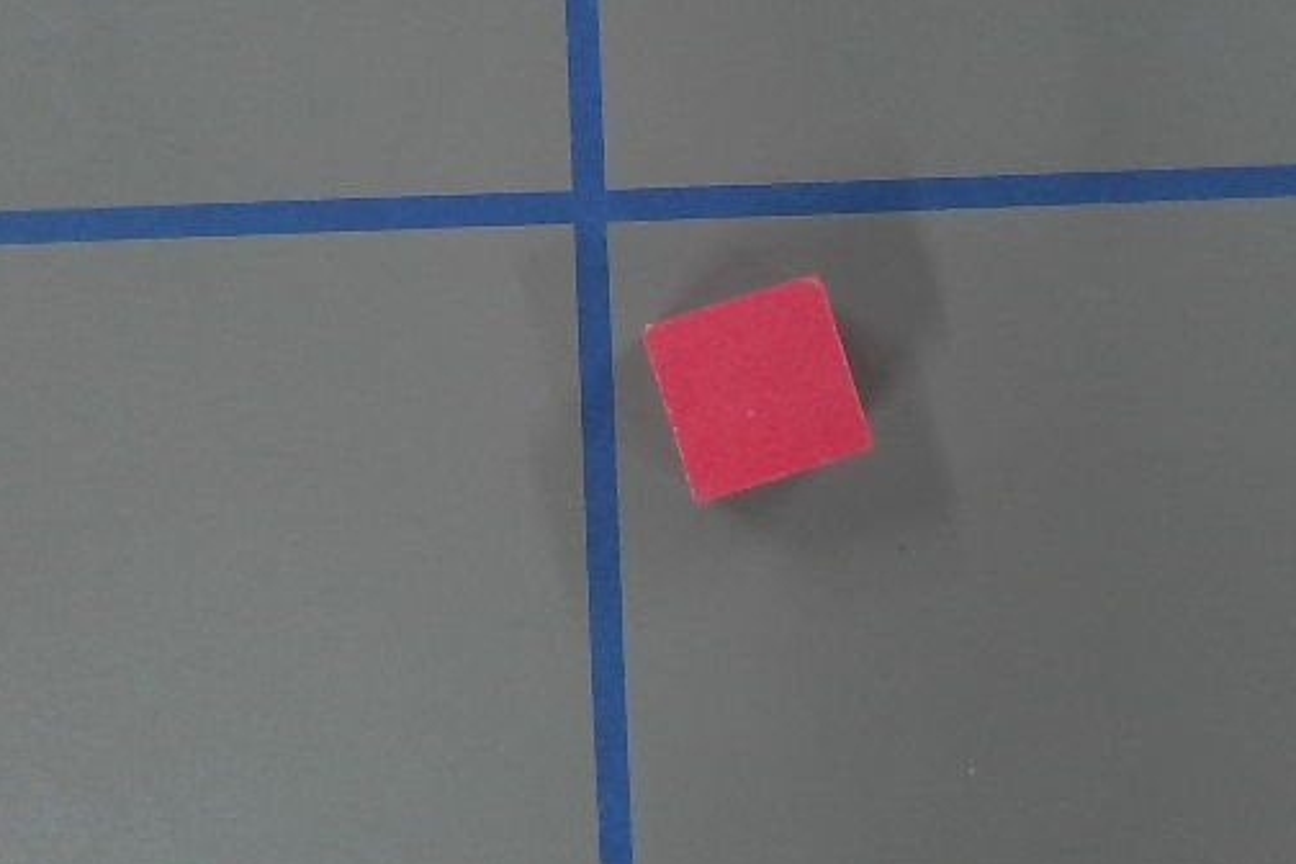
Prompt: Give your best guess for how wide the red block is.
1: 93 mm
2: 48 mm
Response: 2: 48 mm

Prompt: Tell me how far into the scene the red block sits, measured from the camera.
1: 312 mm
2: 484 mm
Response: 1: 312 mm

